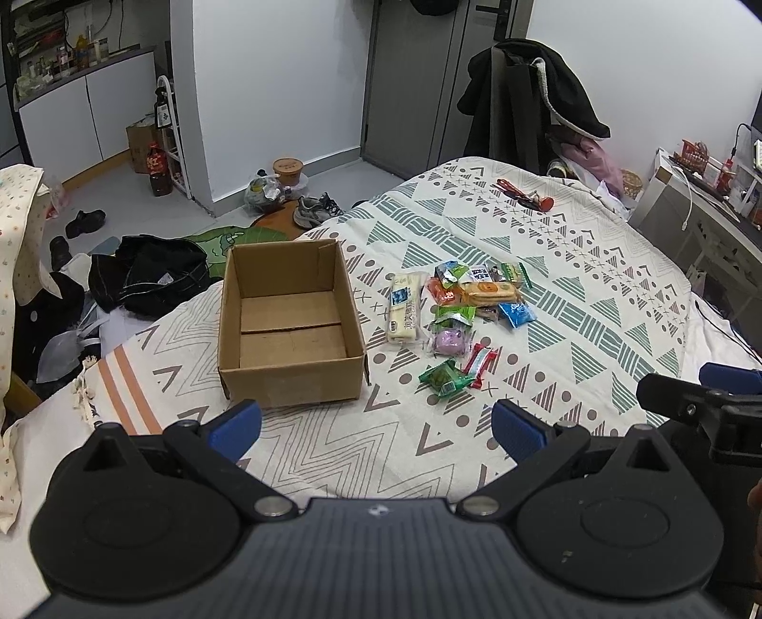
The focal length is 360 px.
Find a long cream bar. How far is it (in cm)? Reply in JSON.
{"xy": [405, 314], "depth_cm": 47.5}
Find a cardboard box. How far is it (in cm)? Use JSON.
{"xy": [290, 328], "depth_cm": 47.6}
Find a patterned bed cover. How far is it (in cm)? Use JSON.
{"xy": [595, 295], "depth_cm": 56.2}
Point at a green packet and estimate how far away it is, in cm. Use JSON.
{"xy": [445, 377], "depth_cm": 41.1}
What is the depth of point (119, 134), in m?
1.636
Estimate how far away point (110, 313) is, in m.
0.809
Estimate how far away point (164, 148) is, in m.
1.353
